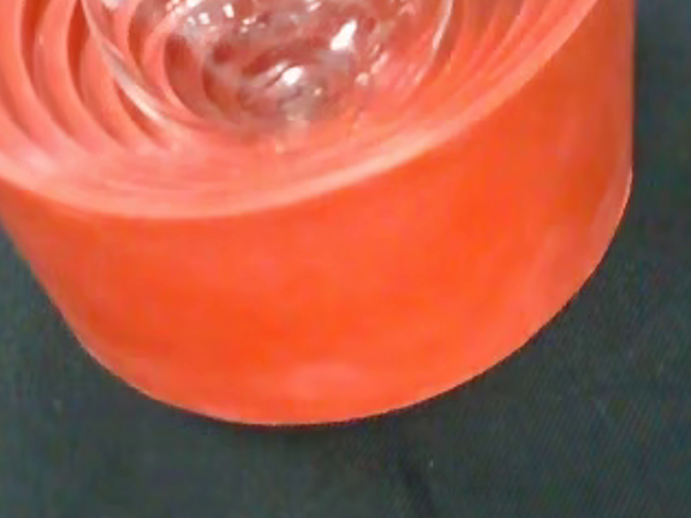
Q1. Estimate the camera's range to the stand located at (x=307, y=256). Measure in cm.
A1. approximately 15.5 centimetres

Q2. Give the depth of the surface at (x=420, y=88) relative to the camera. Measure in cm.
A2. approximately 16.8 centimetres

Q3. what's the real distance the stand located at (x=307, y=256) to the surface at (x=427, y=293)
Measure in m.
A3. approximately 0.020 metres

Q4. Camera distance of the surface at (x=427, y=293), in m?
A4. approximately 0.168 metres

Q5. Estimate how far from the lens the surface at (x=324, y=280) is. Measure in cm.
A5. approximately 15.9 centimetres

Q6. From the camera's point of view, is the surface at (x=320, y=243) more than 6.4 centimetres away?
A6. yep

